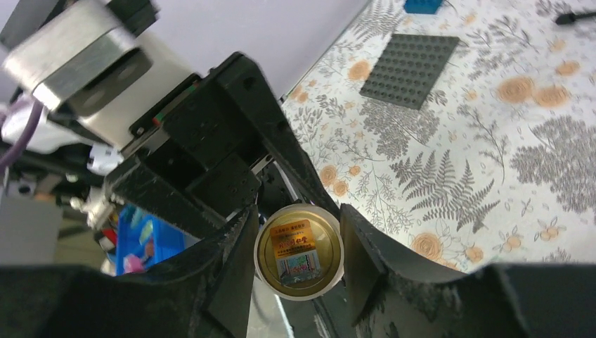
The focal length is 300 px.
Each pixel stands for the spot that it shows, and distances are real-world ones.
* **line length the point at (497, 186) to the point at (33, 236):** 2680mm
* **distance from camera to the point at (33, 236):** 2038mm
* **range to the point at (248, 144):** 205mm
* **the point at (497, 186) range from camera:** 370mm
